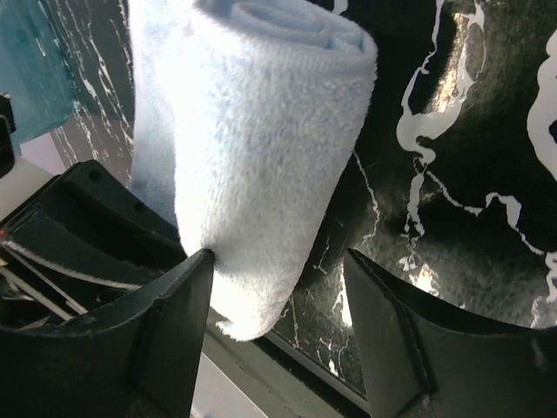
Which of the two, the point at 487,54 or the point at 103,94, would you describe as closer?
the point at 487,54

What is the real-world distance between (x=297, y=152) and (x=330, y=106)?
0.061ft

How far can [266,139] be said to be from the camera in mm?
112

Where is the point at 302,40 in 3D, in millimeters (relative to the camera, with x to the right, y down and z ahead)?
(6, -51, 100)

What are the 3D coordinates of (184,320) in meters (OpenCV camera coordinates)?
(-0.029, 0.032, 0.102)

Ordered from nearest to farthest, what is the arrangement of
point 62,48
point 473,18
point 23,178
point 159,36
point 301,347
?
point 473,18 < point 159,36 < point 23,178 < point 301,347 < point 62,48

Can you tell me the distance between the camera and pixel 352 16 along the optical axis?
11.8cm

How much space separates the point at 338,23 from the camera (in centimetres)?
11.0

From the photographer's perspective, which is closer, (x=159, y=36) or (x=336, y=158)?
(x=336, y=158)

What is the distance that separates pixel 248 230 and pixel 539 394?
10.7 centimetres

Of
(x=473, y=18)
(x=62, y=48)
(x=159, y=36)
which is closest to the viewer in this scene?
(x=473, y=18)

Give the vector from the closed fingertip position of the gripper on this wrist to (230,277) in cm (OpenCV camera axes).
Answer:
(-2.2, 1.0, 0.8)

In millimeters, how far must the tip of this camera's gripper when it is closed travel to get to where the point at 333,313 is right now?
77

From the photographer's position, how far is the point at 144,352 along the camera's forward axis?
73 mm

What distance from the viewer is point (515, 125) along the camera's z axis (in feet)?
0.318

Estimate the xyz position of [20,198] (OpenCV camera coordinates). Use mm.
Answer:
(-149, -8, 191)

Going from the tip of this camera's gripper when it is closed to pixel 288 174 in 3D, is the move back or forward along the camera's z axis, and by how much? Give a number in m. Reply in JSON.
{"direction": "back", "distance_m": 0.029}

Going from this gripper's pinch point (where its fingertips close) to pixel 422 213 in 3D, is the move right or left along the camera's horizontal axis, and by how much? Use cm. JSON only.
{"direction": "right", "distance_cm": 5.6}

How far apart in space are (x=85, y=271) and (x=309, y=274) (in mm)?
125

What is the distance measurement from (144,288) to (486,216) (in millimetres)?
112

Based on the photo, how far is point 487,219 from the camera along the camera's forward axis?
0.375 ft

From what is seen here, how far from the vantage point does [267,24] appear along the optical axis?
10.1 cm

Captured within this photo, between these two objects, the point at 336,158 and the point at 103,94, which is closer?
the point at 336,158

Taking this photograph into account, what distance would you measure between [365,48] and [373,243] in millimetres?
84

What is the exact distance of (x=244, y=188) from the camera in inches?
4.92

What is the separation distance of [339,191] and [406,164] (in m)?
0.037

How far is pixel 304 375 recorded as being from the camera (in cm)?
27.9
